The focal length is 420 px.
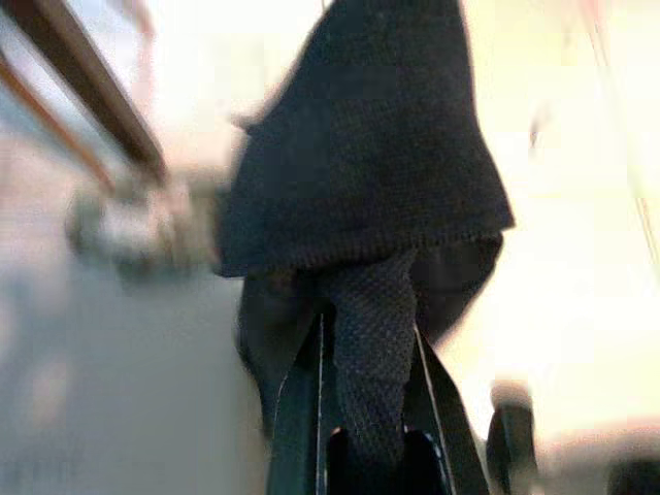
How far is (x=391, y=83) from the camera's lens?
75 millimetres

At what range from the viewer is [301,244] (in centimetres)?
7.6

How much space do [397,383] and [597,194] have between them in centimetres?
81.9

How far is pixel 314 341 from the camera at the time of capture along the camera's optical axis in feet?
0.25

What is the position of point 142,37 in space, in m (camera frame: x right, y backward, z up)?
(-0.333, -0.733, 0.374)

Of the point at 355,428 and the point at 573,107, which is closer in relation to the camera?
the point at 355,428

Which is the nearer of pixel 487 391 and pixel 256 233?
pixel 256 233

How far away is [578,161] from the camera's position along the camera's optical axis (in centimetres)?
74.0

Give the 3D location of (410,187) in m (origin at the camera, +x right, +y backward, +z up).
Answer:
(0.014, -0.073, 0.011)

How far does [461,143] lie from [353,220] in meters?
0.03

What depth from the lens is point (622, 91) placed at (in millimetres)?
782

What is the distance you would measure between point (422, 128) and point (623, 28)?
1023mm

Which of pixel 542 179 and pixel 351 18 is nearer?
pixel 351 18

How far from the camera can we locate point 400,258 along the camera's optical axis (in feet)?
0.24

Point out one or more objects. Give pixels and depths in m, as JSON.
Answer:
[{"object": "dark knitted garment", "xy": [372, 155], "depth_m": 0.074}]

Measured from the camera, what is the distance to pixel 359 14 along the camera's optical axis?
7.9 centimetres

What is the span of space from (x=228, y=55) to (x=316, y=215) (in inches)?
29.90

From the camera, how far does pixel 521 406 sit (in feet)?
2.08
